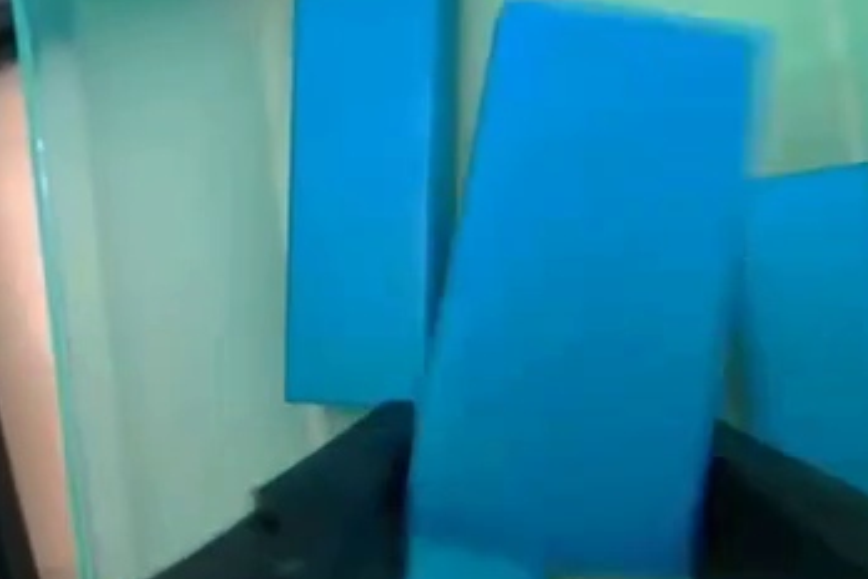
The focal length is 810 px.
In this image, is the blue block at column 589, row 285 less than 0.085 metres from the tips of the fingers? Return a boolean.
True

